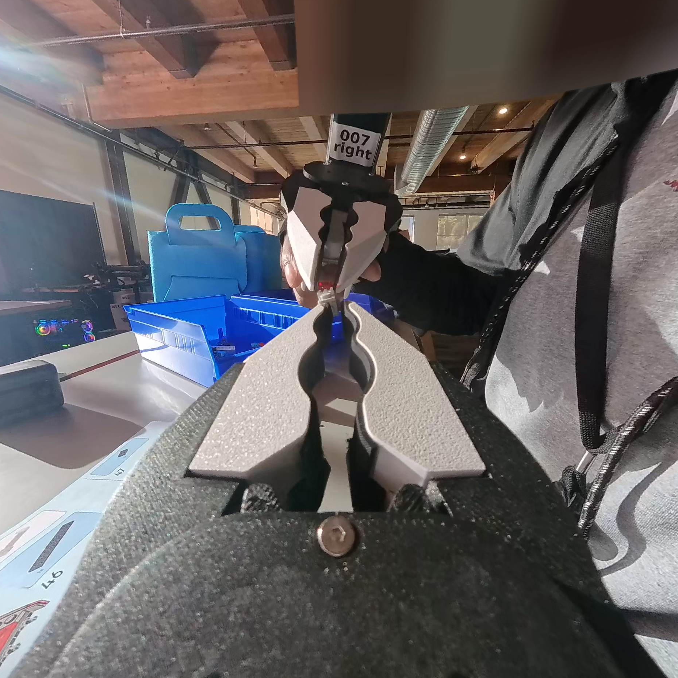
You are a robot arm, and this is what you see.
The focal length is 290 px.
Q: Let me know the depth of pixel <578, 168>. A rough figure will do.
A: I'd say 23 cm.
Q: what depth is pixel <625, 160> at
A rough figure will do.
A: 19 cm.
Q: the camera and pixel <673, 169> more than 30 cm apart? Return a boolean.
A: false
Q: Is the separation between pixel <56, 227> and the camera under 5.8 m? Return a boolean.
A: true
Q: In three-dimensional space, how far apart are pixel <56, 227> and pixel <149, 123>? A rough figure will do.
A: Roughly 182 cm.
